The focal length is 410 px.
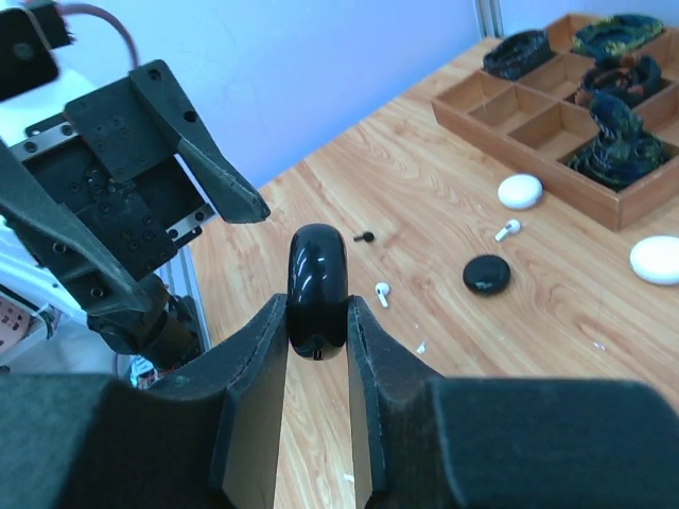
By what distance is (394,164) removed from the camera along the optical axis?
0.660 meters

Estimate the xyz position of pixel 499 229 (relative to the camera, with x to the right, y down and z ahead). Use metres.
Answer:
(0.193, -0.026, 0.489)

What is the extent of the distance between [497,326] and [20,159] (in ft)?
1.312

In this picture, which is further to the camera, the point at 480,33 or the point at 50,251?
the point at 480,33

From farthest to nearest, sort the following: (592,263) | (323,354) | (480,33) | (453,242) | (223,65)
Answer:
1. (480,33)
2. (223,65)
3. (453,242)
4. (592,263)
5. (323,354)

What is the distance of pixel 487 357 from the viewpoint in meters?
0.394

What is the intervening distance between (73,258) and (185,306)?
16.28 inches

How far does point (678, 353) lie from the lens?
1.088 ft

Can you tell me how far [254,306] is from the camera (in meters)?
0.579

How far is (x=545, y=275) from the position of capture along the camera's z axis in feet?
1.394

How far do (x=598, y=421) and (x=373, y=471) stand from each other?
0.040 m

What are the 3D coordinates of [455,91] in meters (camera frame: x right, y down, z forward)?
(0.187, -0.251, 0.645)

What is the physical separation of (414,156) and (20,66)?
0.527m

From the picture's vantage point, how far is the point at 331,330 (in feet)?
0.441

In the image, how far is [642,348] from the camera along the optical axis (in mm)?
344

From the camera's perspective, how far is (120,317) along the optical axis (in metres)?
0.455

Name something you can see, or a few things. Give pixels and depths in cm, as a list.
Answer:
- white earbud (382, 294): 48.6 cm
- black charging case (317, 284): 13.1 cm
- white case (520, 191): 48.8 cm

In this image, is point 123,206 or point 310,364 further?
point 310,364
